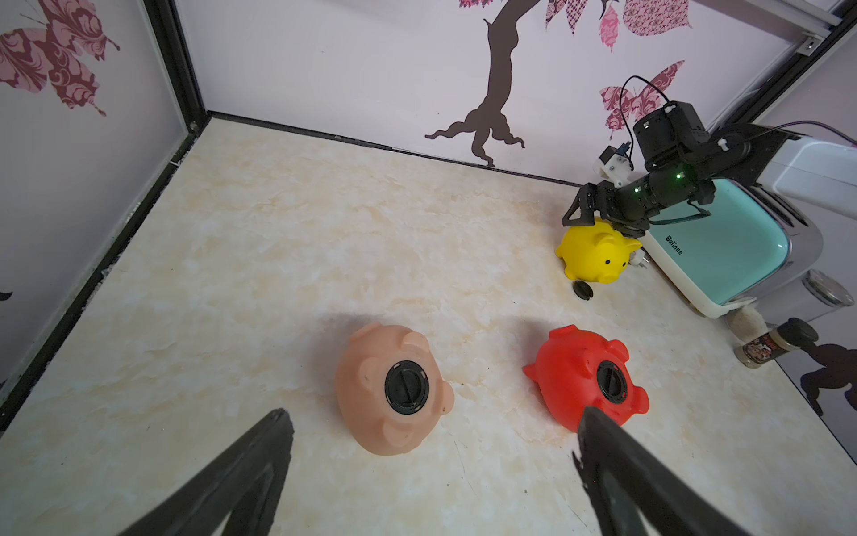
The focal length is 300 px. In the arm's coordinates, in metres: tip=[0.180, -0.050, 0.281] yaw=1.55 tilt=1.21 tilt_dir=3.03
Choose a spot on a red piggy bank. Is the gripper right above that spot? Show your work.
Red piggy bank: pixel (578, 371)
Where the gripper would land: (363, 504)
Offset right in the image ≈ 0.218 m
Offset up in the image ≈ 0.110 m
Image right, in the arm's axes = (cos(yaw), sin(yaw)) = (cos(1.55), sin(1.55)) = (0.021, 1.000)
Image up, in the arm's axes = (-sin(yaw), cos(yaw)) = (-1.000, 0.021)
Move = offset right · image right + offset up · image up = 0.218 · (0.021, 1.000) + 0.110 · (-1.000, 0.021) = (-0.105, 0.220) m
Goal = tip + move = (0.180, -0.050) + (-0.105, 0.220) = (0.075, 0.170) m
Distance to move = √((-0.105)² + 0.220²) = 0.244 m
Lined up (within 0.02 m)? 0.244 ≥ 0.02, so no
